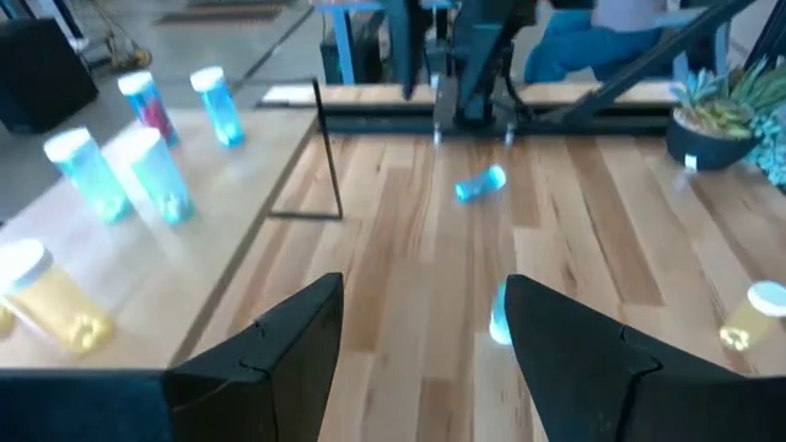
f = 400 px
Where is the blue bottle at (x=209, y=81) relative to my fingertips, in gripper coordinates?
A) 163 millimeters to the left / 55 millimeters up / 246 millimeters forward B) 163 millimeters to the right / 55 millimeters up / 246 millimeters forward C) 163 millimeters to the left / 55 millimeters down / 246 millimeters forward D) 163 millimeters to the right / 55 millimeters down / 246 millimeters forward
A
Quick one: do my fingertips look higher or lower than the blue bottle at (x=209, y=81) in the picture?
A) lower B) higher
A
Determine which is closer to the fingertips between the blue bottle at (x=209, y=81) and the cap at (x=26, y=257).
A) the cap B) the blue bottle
A
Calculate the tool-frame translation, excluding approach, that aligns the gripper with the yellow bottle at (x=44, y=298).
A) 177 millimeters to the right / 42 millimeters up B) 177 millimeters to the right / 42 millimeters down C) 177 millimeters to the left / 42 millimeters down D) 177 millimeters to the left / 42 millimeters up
C
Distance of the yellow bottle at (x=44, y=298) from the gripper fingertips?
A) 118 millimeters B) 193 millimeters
B
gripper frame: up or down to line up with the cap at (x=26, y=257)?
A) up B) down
B
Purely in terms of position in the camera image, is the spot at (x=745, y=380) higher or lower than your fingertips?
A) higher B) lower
B
